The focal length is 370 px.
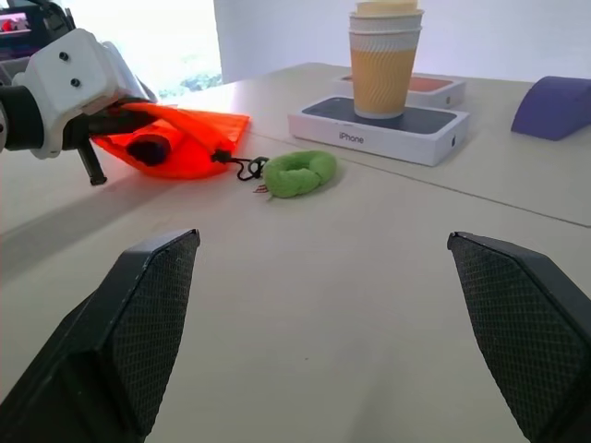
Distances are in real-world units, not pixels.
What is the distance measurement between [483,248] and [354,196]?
0.743 ft

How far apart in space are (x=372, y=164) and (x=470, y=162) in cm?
9.1

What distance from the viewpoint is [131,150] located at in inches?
13.71

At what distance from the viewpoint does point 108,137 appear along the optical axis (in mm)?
337

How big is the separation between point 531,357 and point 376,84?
35.2 cm

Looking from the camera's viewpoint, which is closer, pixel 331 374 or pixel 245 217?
pixel 331 374

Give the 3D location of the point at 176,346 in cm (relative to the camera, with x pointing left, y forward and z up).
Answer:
(2.5, 8.2, -2.8)

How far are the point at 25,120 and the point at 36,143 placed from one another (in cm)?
1.9

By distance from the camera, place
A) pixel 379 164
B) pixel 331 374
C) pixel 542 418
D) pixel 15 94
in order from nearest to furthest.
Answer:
pixel 542 418 < pixel 331 374 < pixel 15 94 < pixel 379 164

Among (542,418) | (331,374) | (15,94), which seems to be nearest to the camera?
(542,418)

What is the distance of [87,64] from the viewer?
0.254m

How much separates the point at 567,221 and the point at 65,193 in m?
0.434

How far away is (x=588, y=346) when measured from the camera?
0.056 m

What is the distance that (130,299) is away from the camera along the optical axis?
6.3 centimetres

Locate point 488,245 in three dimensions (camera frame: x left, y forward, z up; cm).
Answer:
(-4.6, 8.3, -0.6)

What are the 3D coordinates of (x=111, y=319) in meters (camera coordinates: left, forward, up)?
(0.029, 0.059, -0.016)

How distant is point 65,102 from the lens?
0.845 feet

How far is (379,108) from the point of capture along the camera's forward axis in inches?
15.28

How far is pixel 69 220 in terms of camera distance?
316 mm

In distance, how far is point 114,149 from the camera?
351mm

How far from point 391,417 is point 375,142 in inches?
11.11

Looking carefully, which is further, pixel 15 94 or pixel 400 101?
pixel 400 101

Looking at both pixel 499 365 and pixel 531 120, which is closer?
pixel 499 365
